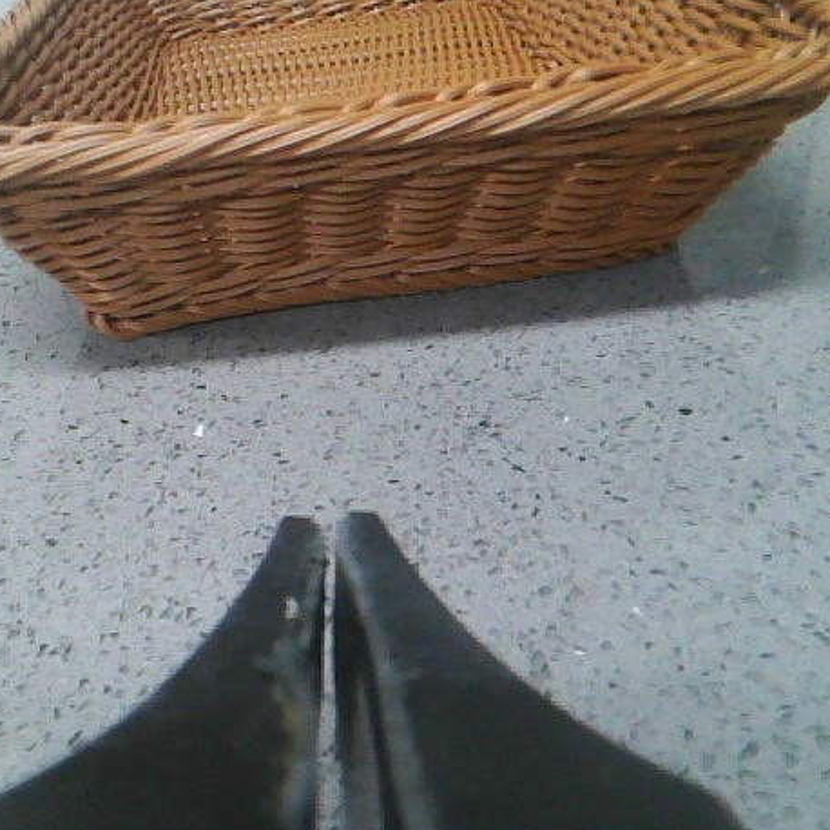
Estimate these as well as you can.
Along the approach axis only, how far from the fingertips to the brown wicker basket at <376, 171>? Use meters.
It's 0.113 m.

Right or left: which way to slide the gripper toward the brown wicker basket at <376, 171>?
Right.

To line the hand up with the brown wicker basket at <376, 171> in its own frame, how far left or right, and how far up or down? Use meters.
Move the gripper 0.014 m to the right and 0.042 m up.

